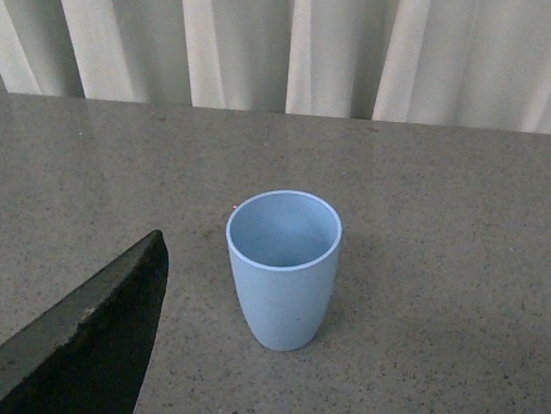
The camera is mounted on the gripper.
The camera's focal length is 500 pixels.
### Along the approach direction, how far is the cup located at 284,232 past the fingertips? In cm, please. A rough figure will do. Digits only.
23

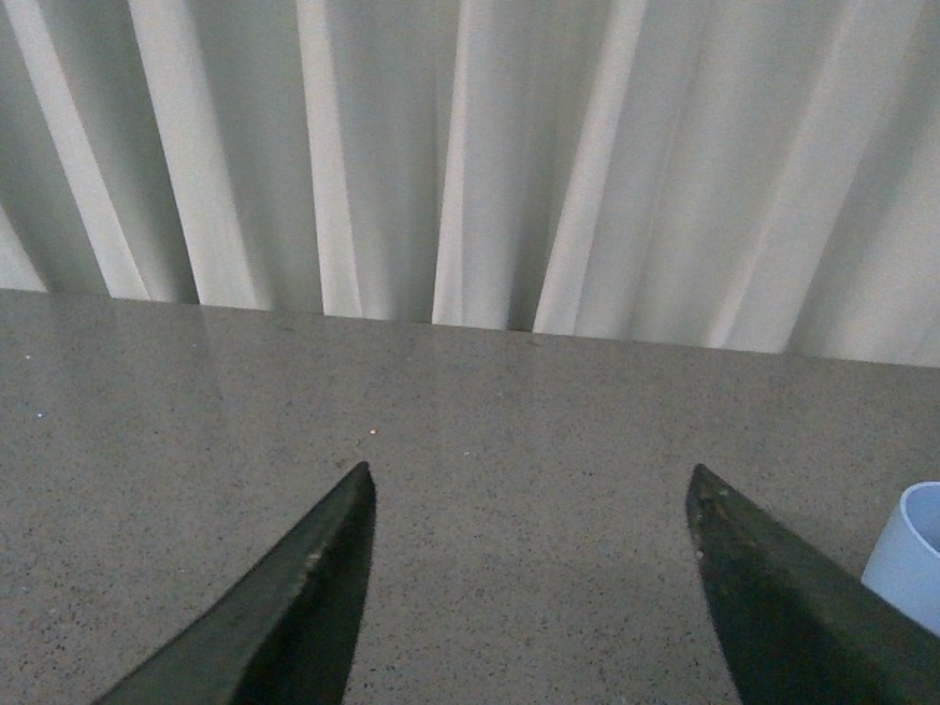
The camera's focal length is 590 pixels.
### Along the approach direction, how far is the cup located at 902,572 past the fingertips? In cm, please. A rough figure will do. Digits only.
14

